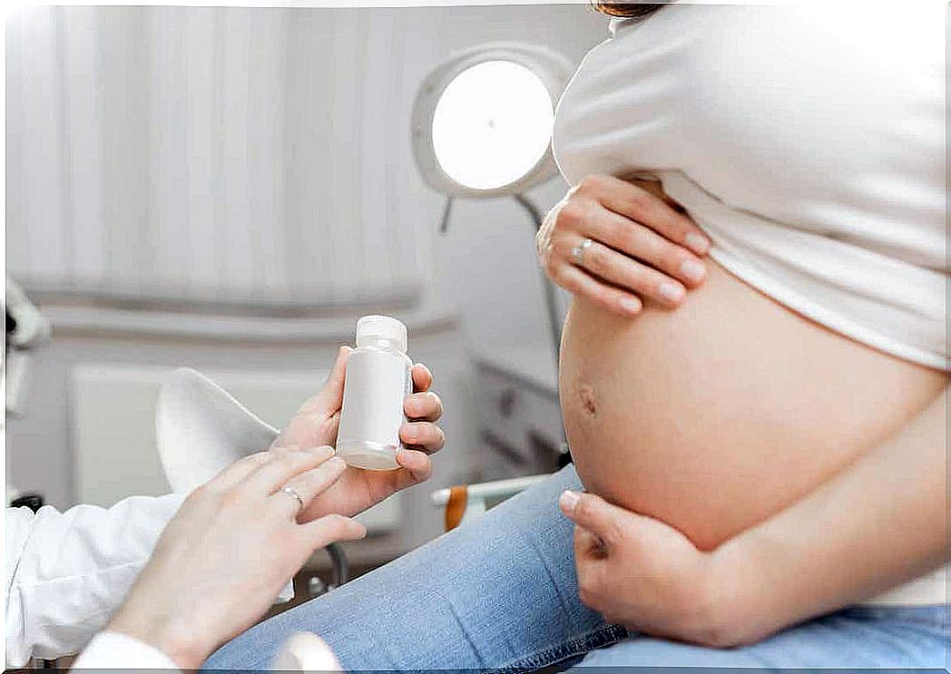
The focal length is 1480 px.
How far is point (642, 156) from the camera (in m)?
0.905
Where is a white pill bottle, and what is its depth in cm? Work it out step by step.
Location: (375, 395)
Edges: (365, 468), (384, 316)
Span in pixels = sqrt((384 - 365)^2 + (468 - 316)^2) = 153 px
Physical span ≈ 10.3 cm
Distance from the camera = focal length * physical span / span in pixels = 1480 * 10.3 / 153 = 99.6 cm
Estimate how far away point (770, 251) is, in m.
0.851
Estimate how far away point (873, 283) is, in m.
0.825
